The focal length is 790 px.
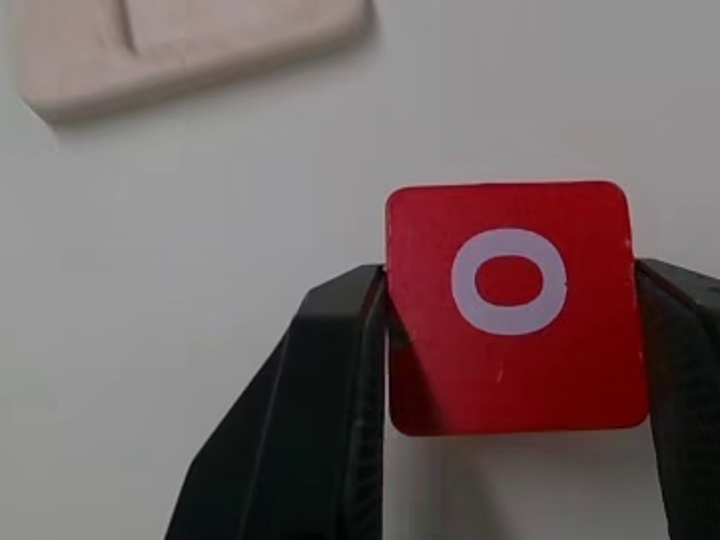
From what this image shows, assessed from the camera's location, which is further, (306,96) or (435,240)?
(306,96)

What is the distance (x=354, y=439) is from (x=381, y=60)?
0.082 m

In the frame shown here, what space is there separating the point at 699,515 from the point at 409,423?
0.104 ft

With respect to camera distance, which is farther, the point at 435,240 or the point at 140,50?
the point at 140,50

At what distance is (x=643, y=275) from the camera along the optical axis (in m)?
0.090

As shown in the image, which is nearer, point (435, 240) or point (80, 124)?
point (435, 240)

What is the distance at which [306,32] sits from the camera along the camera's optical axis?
133mm

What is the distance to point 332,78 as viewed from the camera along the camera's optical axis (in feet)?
0.441

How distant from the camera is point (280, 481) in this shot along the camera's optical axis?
0.064m

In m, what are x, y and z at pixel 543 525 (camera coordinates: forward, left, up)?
(0.110, -0.026, -0.035)

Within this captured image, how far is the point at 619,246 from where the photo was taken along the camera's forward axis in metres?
0.092

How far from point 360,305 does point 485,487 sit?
4.3 cm

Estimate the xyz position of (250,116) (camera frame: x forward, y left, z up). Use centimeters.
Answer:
(13.4, 1.8, 2.6)

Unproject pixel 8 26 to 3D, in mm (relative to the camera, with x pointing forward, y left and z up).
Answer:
(144, 63, 44)

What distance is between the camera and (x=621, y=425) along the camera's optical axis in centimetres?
8.9

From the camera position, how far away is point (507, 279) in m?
0.092

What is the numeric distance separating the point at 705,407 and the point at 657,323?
0.051 feet

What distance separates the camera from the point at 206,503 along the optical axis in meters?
0.065

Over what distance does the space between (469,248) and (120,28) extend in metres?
0.079

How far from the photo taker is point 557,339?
0.090 m
